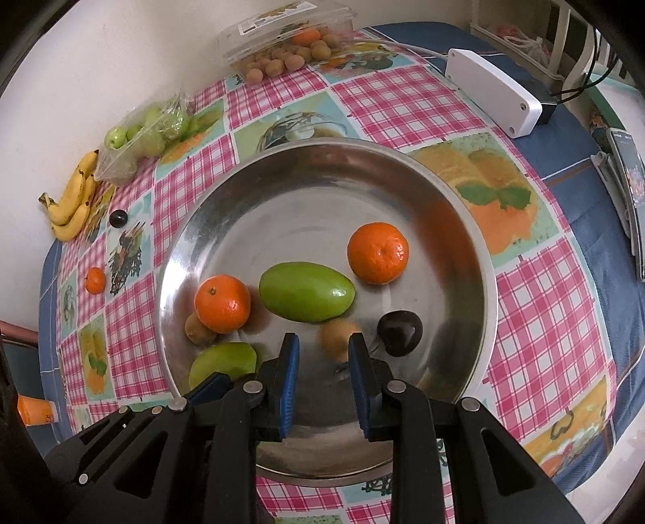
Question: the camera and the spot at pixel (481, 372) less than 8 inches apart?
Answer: yes

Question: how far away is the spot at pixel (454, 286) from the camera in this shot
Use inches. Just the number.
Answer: 5.4

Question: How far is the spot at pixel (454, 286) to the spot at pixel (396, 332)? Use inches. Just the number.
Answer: 1.9

